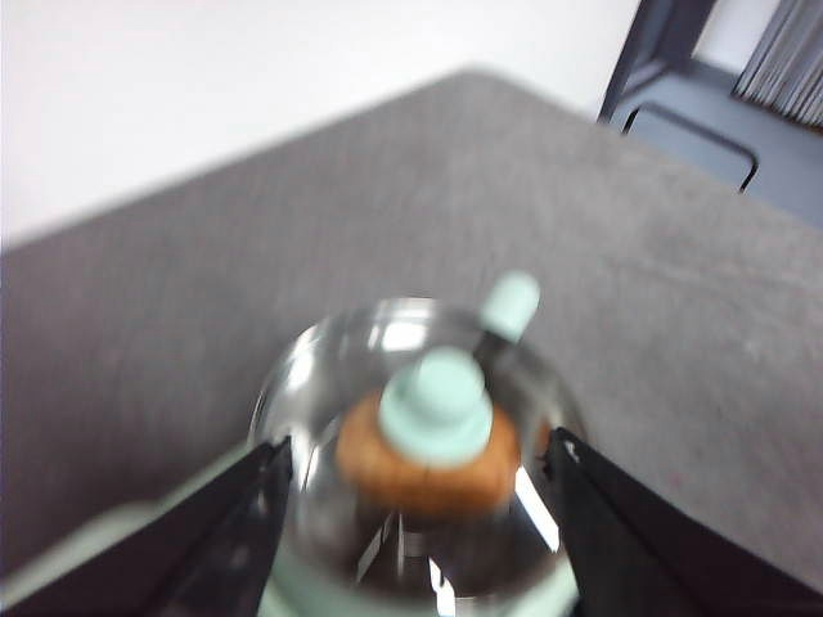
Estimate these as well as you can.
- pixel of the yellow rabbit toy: No yellow rabbit toy in view.
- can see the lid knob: True.
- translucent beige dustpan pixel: Can't see any translucent beige dustpan.
